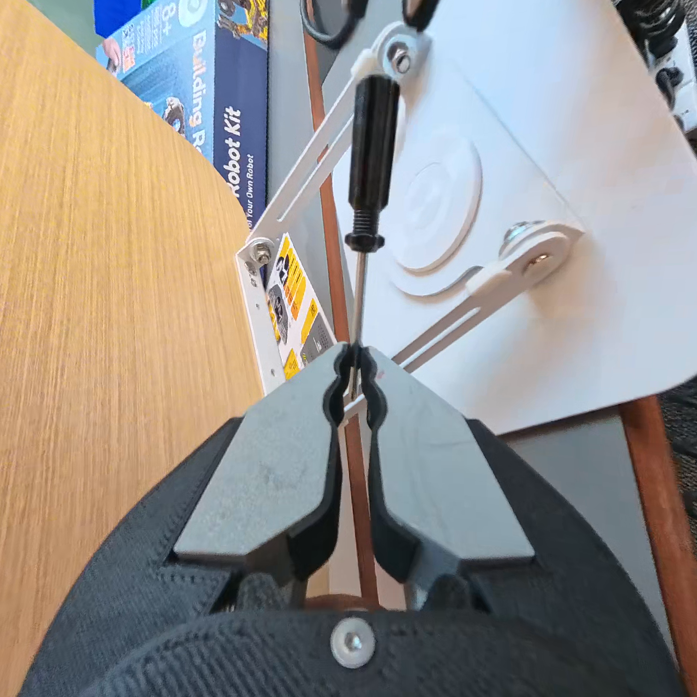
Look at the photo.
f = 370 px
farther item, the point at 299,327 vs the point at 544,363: the point at 299,327
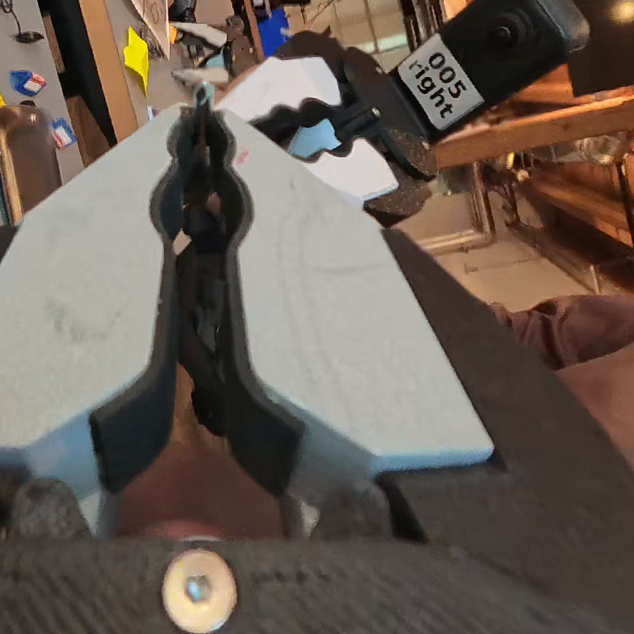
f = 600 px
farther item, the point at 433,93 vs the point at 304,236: the point at 433,93
